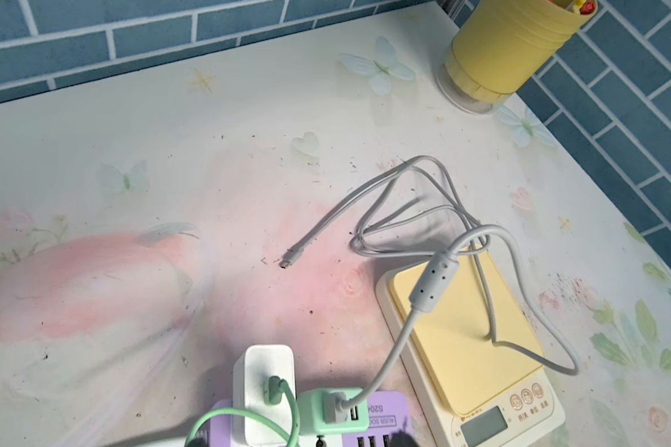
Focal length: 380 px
* **the white adapter located at <264, 361> sideways correction (millimeters; count left as positive):** +22
* **the white adapter located at <264, 361> forward distance from tips along the tool axis (millimeters):** 112
* **the yellow electronic scale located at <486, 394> ahead of fingertips along the tool axis (millimeters):** 169
* **the yellow electronic scale sideways correction (millimeters; count left as positive):** -163
